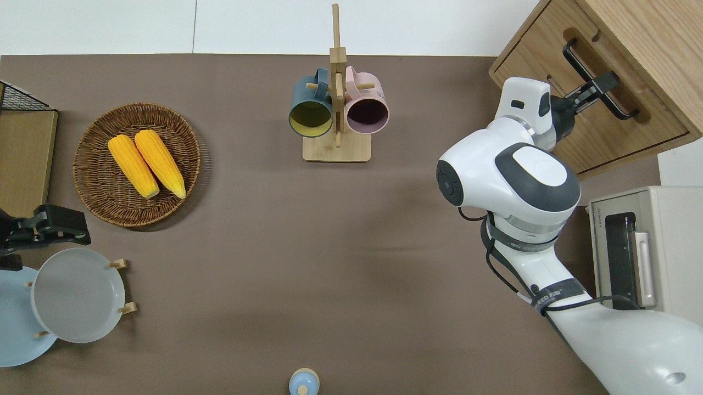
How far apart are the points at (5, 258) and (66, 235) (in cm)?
9.8
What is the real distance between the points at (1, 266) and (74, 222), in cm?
11.1
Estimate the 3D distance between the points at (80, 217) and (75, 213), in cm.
0.9
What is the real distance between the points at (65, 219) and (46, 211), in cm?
2.3
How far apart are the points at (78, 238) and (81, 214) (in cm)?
4.1
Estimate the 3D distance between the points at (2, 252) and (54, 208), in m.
0.08
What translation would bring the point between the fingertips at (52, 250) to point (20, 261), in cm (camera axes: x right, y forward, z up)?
-3.9, -0.6, -1.4
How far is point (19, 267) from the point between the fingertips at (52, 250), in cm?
4.3
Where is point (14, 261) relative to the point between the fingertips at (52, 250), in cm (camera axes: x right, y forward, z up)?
-3.9, -1.6, -1.3
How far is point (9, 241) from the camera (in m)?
0.43
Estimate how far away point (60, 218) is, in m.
0.44
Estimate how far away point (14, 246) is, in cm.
42.9
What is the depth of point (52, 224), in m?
0.43
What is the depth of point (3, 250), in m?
0.44
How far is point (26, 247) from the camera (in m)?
0.44
